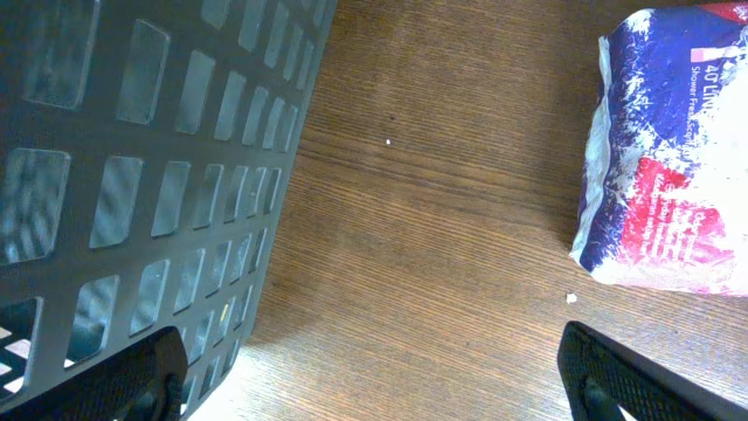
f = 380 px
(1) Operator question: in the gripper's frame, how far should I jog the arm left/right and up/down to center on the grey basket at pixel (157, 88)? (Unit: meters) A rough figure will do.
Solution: 0.06 meters to the left and 0.06 meters up
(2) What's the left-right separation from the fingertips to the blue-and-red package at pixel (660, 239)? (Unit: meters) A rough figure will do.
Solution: 0.13 meters to the right
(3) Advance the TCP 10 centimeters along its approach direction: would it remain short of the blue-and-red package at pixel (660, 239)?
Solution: no
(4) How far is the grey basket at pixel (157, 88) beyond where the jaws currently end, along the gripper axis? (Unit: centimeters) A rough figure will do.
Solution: about 5 centimeters
